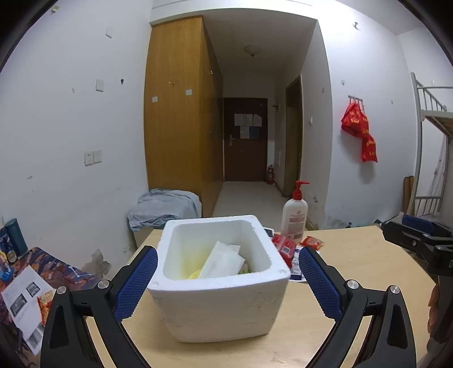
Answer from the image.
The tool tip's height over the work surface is 9.4 in.
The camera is 12.3 in above the work surface.
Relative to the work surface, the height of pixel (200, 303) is 5.3 in.
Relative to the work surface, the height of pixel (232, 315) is 3.8 in.
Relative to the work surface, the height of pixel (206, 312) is 4.5 in.
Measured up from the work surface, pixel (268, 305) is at 4.3 in.
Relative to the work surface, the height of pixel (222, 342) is 0.0 in.
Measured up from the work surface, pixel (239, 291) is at 6.0 in.
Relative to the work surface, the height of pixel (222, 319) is 3.6 in.
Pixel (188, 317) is 4.0 in above the work surface.
